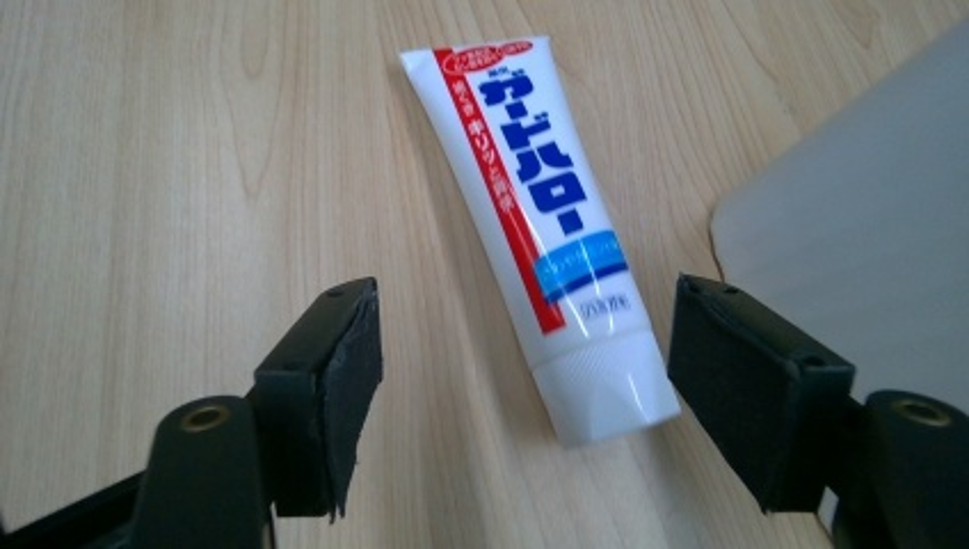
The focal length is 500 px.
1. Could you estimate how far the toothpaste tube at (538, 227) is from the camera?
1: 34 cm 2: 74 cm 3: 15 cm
3
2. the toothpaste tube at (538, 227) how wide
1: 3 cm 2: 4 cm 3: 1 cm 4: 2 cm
2
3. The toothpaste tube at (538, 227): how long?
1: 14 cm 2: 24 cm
1
